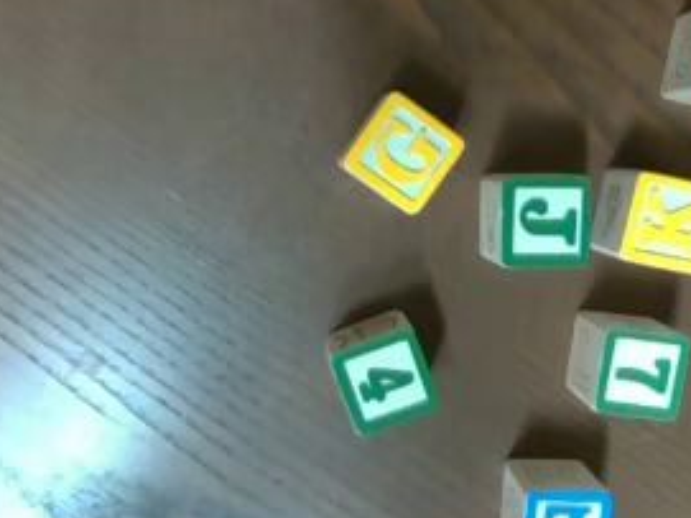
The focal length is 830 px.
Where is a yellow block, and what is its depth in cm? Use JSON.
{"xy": [401, 154], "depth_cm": 26.8}
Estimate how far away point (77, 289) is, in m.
0.299
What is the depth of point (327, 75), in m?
0.294
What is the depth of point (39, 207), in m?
0.296
